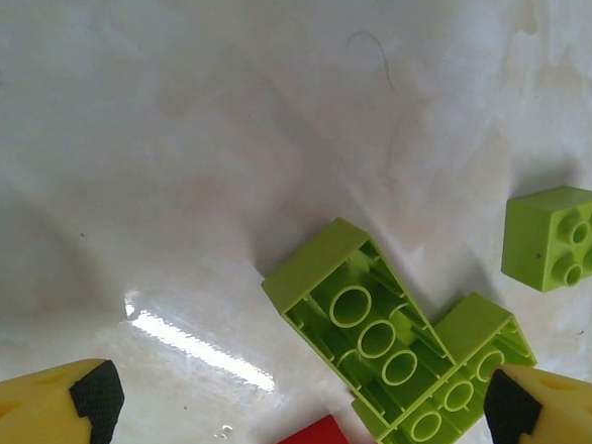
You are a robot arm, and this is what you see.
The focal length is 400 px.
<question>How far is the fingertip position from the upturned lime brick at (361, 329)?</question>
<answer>~3.0 centimetres</answer>
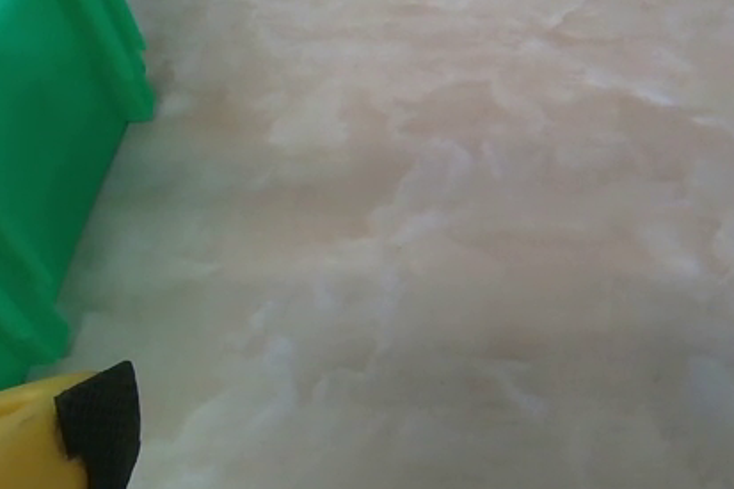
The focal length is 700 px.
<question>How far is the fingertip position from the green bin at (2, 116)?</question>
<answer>~14.1 centimetres</answer>
